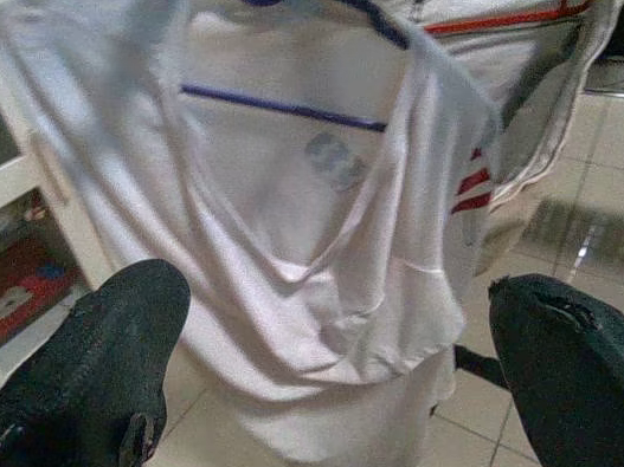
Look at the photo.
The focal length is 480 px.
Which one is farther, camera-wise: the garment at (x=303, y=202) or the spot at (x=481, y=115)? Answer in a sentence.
The garment at (x=303, y=202) is the more distant one.
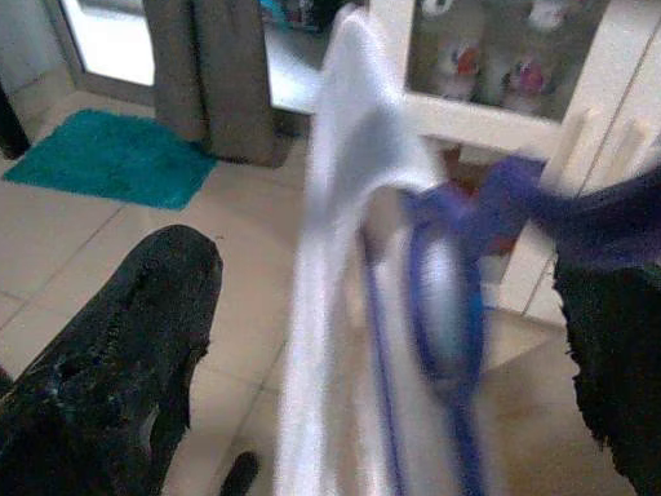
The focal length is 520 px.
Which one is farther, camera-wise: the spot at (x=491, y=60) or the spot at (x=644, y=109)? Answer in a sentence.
The spot at (x=491, y=60) is the more distant one.
